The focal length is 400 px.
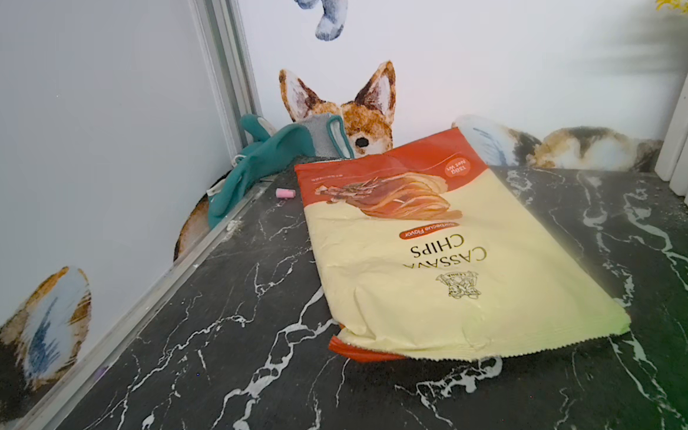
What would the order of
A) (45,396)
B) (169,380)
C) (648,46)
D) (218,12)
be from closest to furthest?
(169,380) → (45,396) → (648,46) → (218,12)

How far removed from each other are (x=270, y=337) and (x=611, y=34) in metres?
0.410

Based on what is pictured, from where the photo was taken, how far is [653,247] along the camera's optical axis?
0.979 feet

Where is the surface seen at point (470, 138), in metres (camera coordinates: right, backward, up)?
(0.154, -0.470, 0.085)

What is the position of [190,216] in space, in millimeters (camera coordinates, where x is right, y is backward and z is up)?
(-171, -470, -4)

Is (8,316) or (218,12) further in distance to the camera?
(218,12)

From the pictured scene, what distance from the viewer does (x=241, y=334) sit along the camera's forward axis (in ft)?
0.931

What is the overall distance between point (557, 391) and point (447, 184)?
0.221 m

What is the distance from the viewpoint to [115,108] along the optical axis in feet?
1.232

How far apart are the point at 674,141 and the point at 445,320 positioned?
0.309 m

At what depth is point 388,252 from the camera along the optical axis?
312mm

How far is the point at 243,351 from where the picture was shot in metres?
0.271

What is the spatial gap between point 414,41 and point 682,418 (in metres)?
0.392

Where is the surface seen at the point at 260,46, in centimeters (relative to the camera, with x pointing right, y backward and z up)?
(-9.7, -50.4, 18.7)

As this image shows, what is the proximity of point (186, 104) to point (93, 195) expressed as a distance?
0.147 m

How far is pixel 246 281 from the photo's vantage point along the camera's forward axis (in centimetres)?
33.3

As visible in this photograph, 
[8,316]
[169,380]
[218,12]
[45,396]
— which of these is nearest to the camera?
[169,380]

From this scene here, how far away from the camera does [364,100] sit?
1.619 feet

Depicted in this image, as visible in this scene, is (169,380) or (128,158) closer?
(169,380)

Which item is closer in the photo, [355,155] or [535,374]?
[535,374]

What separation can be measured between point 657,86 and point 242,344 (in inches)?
17.72

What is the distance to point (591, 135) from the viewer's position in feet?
1.382

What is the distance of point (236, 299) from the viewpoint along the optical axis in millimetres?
316
